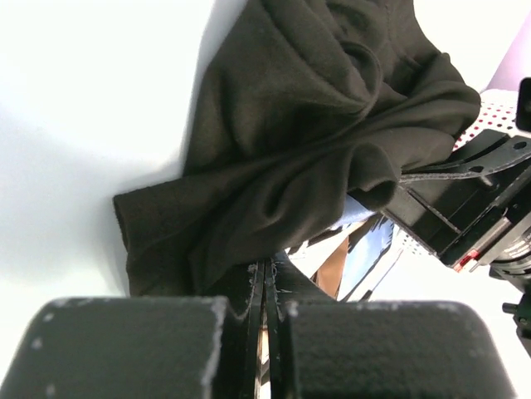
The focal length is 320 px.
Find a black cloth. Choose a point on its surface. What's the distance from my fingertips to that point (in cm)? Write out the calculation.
Where the fingertips would meet: at (262, 238), depth: about 14.9 cm
Black cloth: at (327, 99), depth: about 9.3 cm
Forward = object depth - fingertip depth = 9.3 - 14.9 = -5.6 cm
Right of the fingertips: about 1.9 cm
Down from the fingertips: about -4.6 cm
Total distance = sqrt(forward^2 + right^2 + down^2) = sqrt((-5.6)^2 + 1.9^2 + (-4.6)^2) = 7.5 cm
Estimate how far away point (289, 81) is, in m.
0.085
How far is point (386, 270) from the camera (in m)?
0.804
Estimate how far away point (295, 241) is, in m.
0.103
